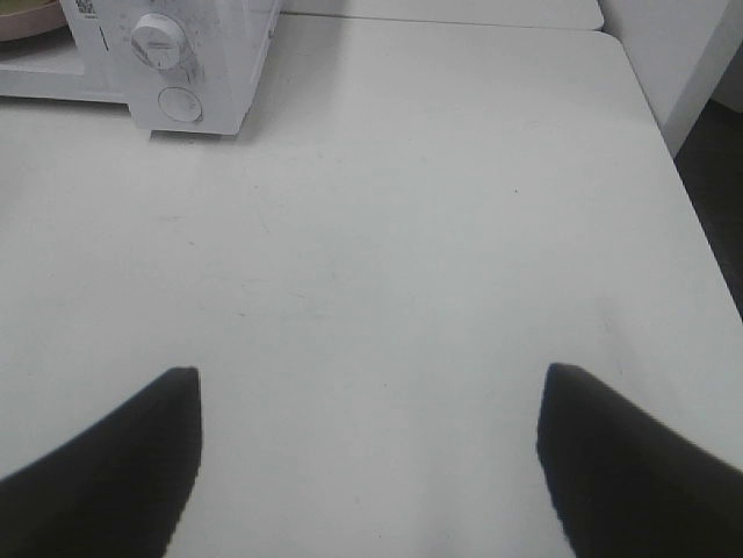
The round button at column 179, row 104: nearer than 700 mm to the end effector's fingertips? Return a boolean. True
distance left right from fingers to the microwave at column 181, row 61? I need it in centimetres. 14.2 left
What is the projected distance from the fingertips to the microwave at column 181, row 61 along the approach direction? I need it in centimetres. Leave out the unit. 38.8
